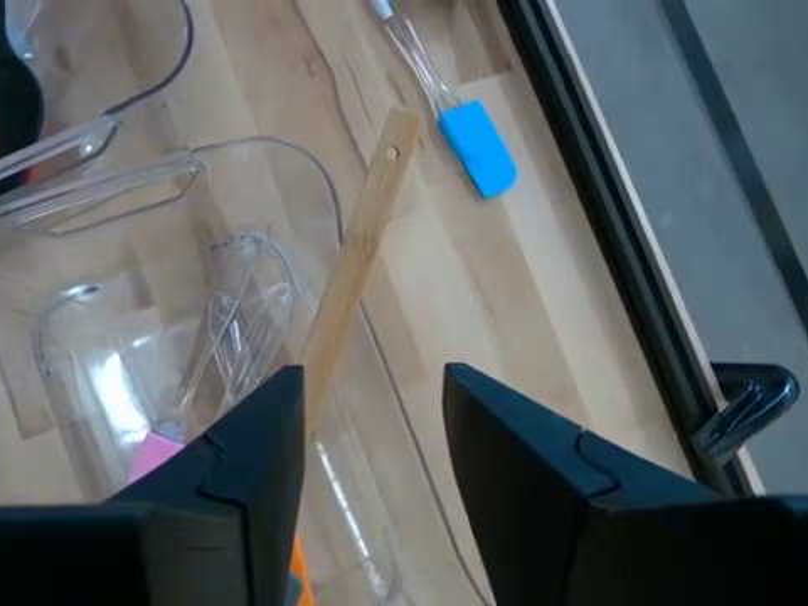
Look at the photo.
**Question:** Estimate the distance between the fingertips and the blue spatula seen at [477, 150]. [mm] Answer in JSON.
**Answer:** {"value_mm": 269}

